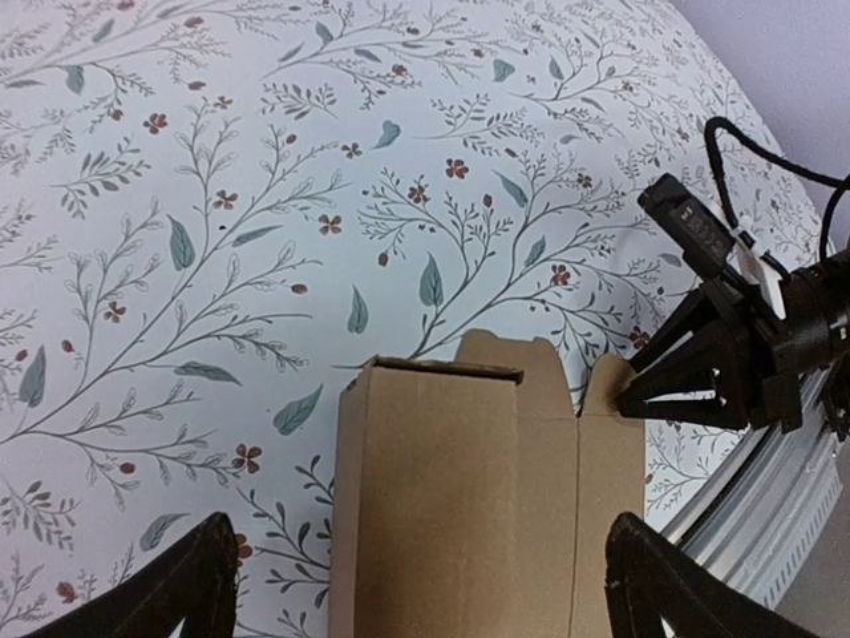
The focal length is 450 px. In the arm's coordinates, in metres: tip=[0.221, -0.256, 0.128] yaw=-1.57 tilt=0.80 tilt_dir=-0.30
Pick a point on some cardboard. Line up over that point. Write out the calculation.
Cardboard: pixel (480, 495)
Spot straight below the gripper: (391, 527)
Error right in the image ≈ 0.027 m
Error up in the image ≈ 0.009 m
Image right, in the arm's axes = (cos(yaw), sin(yaw)) = (cos(-1.57), sin(-1.57)) = (0.001, -1.000)
Image up, in the arm's axes = (-sin(yaw), cos(yaw)) = (1.000, 0.001)
Move = error right × image right + error up × image up = 0.027 × (0.001, -1.000) + 0.009 × (1.000, 0.001) = (0.009, -0.027) m
New position = tip + move = (0.221, -0.256) + (0.009, -0.027) = (0.230, -0.283) m
Distance to move = √(0.009² + (-0.027)²) = 0.028 m
Lined up to begin with (within 0.02 m)? 0.028 ≥ 0.02, so no
